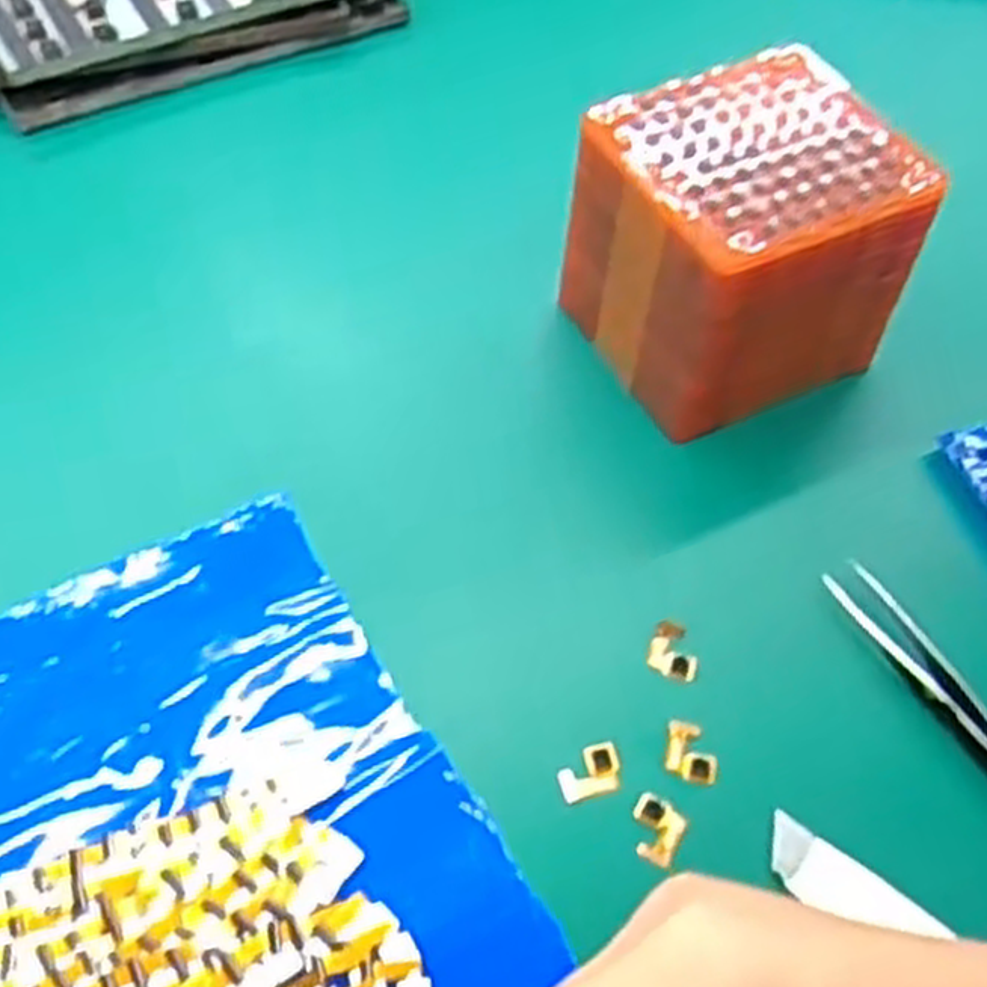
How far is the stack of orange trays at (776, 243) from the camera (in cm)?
41.0
